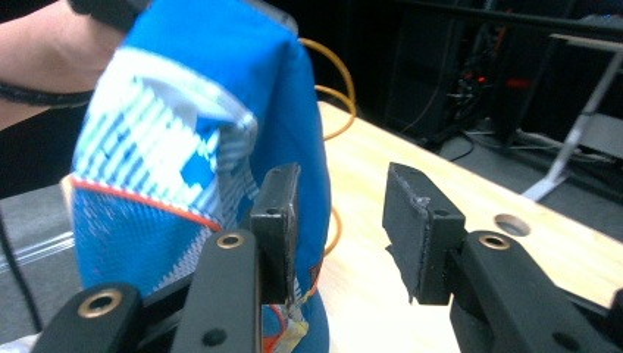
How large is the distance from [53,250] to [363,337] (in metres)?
1.402

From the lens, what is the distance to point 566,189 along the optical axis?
5.125ft

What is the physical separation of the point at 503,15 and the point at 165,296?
128.1 centimetres

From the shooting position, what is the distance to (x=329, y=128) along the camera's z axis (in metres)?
0.737

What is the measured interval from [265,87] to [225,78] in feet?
0.058

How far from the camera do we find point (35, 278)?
1.139m

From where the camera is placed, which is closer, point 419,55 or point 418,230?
point 418,230

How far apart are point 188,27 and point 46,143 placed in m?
1.381

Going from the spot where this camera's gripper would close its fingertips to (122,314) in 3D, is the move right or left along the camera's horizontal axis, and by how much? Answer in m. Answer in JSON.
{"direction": "left", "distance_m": 0.041}

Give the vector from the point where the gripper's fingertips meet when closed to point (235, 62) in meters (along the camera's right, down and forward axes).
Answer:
(-0.037, -0.052, 0.008)

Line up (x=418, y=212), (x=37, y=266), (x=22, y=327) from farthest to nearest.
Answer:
1. (x=37, y=266)
2. (x=22, y=327)
3. (x=418, y=212)

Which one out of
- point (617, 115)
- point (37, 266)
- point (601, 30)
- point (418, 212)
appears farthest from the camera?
point (617, 115)

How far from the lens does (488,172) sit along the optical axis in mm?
1691

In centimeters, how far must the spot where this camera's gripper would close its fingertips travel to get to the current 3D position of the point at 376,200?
42.3

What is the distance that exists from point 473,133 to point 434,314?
6.402 feet

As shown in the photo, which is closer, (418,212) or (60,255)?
(418,212)

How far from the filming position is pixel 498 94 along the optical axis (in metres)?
1.883

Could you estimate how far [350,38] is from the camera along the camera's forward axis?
158.4cm

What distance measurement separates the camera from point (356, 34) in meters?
1.586

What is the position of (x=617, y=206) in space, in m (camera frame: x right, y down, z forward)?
(1.413, 0.134, 1.455)

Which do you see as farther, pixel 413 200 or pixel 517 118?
pixel 517 118

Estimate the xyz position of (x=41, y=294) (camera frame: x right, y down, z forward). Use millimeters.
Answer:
(-925, 406, 1092)

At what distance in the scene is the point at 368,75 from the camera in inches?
66.40

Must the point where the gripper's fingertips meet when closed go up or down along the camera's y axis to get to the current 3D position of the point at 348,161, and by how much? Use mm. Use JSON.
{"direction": "up", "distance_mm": 40}

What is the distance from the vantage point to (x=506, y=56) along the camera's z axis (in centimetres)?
181.1

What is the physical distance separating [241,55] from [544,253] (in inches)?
19.20

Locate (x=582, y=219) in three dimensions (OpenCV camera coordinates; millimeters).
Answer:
(1188, 185, 1379)
